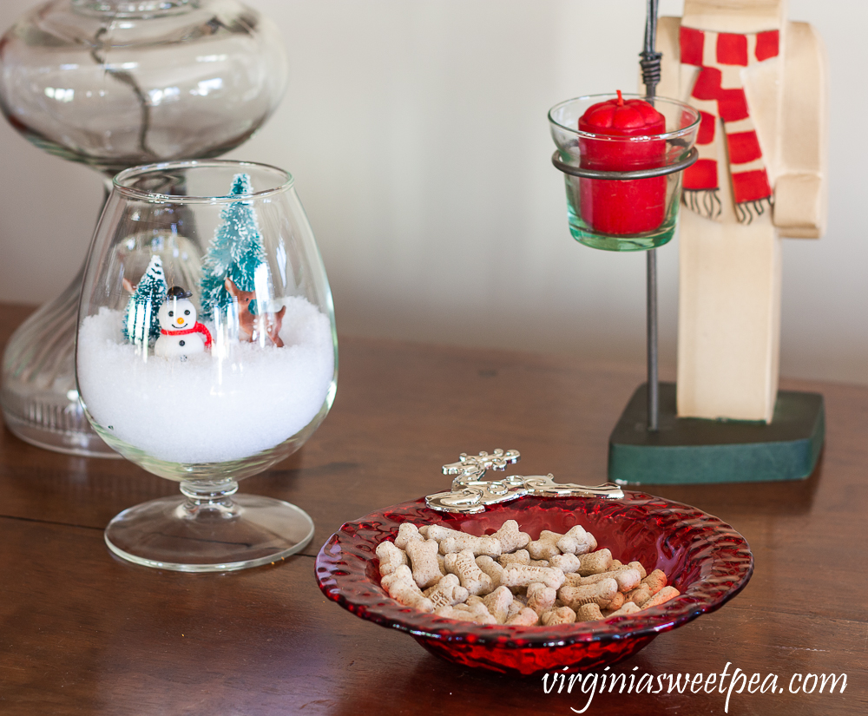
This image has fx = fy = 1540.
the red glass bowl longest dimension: 159 mm.
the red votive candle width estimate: 35 mm.
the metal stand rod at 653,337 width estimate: 4 mm.
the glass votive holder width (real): 69 mm.
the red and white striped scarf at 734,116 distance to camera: 721 mm.
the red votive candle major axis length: 64 mm.
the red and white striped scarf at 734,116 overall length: 89 mm.
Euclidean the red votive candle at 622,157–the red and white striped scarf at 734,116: 77 mm.
